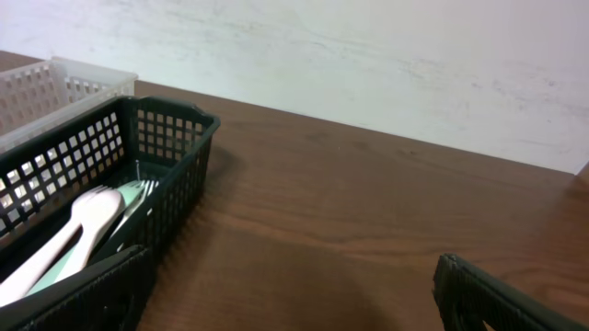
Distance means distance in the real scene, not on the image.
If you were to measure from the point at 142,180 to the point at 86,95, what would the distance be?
0.546 feet

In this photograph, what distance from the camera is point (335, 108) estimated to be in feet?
1.971

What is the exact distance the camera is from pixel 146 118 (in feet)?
1.150

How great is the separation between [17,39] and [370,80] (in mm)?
702

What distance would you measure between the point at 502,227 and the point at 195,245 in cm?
40.5

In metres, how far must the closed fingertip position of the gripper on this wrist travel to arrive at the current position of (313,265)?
0.217

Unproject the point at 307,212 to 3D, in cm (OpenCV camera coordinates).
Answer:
(2.0, 5.9, 36.5)

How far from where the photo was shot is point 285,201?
14.74 inches

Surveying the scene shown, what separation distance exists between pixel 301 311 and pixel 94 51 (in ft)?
2.048

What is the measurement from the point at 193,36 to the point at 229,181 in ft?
1.054

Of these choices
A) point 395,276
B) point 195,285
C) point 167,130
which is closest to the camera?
point 195,285

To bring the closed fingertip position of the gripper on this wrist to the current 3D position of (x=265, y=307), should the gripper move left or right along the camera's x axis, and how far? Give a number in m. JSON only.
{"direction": "left", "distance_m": 0.022}

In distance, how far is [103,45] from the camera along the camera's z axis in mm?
577

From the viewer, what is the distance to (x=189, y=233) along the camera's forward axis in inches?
12.05

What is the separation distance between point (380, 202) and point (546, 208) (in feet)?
0.976

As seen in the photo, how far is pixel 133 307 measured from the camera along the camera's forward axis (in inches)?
3.43

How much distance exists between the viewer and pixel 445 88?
55.6 centimetres

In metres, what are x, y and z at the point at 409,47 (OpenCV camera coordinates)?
(0.209, -0.208, 0.528)

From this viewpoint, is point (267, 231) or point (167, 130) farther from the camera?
point (167, 130)

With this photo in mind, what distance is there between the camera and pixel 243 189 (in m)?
0.379

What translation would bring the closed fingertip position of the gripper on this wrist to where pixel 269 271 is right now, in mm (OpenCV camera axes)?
(-21, 68, 190)

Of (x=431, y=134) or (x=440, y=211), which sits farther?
(x=431, y=134)

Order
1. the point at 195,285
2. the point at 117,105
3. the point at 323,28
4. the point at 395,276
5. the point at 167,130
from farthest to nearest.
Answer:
the point at 323,28
the point at 167,130
the point at 117,105
the point at 395,276
the point at 195,285

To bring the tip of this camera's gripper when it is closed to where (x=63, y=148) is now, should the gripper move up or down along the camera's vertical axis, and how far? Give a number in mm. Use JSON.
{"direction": "up", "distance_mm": 49}

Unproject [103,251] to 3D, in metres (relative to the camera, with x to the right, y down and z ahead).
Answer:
(-0.110, 0.051, 0.174)

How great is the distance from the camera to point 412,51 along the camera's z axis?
1.742ft

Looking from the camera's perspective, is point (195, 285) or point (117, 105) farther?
point (117, 105)
